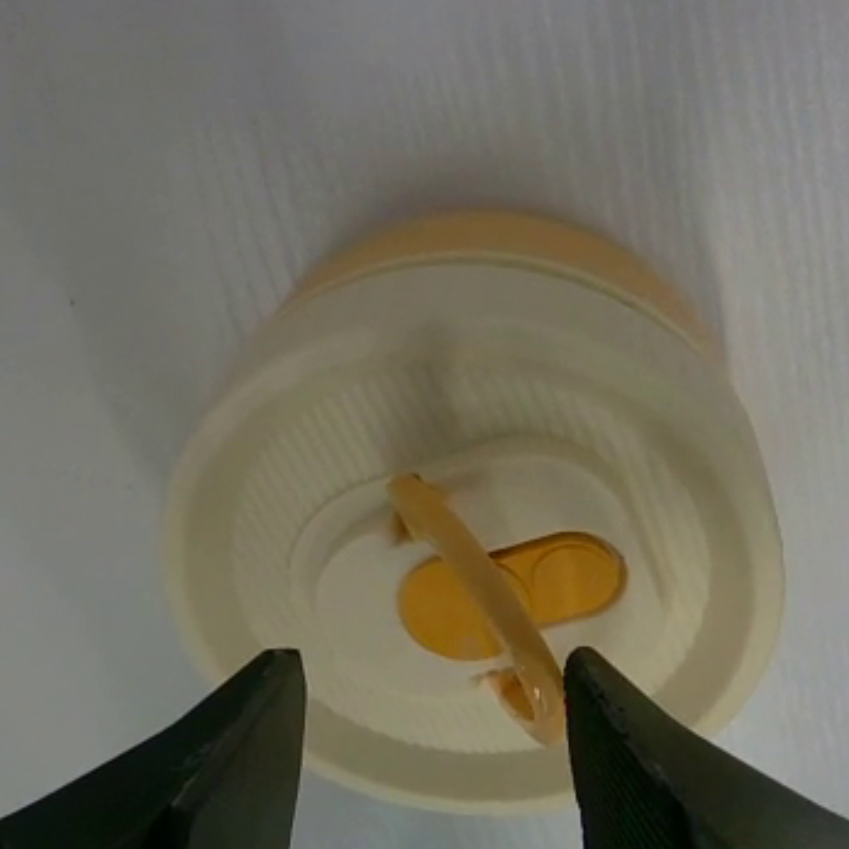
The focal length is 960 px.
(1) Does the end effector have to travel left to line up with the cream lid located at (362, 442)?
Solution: Yes
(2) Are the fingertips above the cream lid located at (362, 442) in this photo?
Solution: No
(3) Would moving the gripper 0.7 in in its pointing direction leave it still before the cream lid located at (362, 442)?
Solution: Yes
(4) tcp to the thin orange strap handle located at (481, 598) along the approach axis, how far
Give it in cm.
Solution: 1.2 cm
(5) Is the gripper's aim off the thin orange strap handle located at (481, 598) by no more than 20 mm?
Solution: Yes
